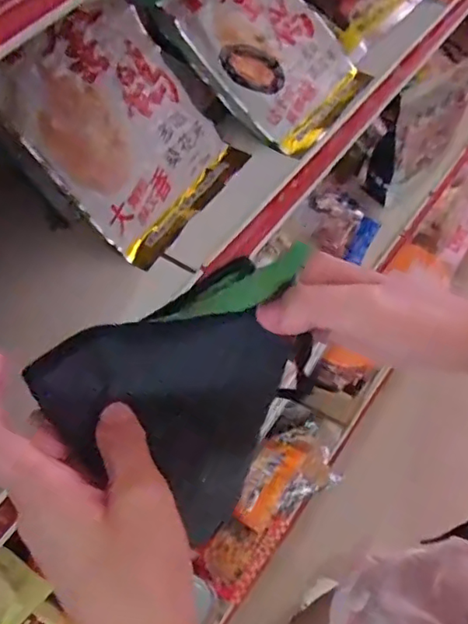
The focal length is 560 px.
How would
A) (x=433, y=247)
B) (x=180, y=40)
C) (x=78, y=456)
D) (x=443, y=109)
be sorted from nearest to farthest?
(x=78, y=456) < (x=180, y=40) < (x=443, y=109) < (x=433, y=247)

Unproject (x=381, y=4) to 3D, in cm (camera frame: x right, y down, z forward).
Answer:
(19.0, -39.7, 73.7)

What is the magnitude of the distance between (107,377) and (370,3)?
26.24 inches

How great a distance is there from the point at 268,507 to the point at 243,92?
2.623ft

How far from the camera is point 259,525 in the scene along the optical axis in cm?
109.4

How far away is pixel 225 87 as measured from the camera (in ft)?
2.031

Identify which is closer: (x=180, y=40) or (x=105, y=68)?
(x=105, y=68)

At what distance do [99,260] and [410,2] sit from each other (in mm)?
580

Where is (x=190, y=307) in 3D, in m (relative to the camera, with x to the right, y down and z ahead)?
(-0.020, -0.002, 0.261)

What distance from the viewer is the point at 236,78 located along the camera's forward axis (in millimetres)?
617

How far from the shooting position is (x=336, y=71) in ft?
2.227

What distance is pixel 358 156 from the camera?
3.502 ft

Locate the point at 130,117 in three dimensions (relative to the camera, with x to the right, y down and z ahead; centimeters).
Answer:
(-10.2, -19.1, 55.6)

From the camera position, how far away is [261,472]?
44.50 inches

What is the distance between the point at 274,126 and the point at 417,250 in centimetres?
68.3

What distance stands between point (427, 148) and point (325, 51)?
36.3 cm

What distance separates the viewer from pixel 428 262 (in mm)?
1223

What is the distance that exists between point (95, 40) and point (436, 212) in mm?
777

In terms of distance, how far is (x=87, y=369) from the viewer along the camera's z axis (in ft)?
0.871

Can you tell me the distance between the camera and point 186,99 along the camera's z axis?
0.605 meters

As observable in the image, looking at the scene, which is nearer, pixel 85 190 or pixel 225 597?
pixel 85 190

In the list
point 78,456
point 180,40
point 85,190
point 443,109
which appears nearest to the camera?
point 78,456
